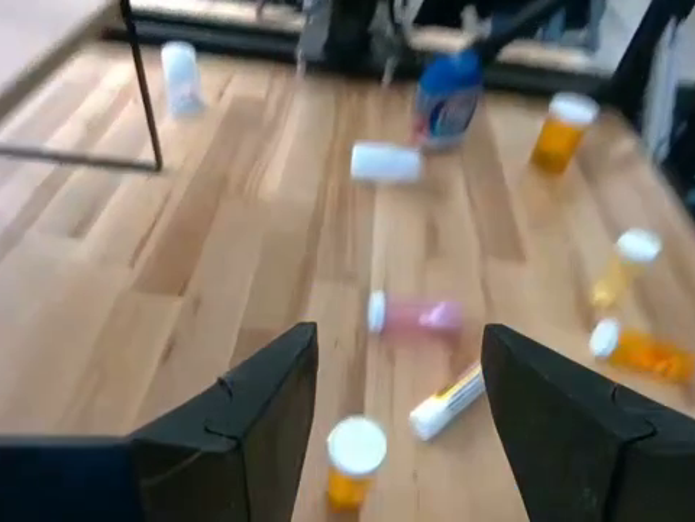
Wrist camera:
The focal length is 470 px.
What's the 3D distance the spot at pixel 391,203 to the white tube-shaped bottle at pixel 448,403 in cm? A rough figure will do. About 20 cm
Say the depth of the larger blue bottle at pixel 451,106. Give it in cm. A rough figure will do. About 45 cm
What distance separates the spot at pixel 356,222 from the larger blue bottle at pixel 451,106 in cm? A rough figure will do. About 16 cm
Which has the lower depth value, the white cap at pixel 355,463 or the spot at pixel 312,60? The white cap at pixel 355,463
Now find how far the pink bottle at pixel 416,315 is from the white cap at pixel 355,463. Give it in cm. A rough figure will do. About 15 cm
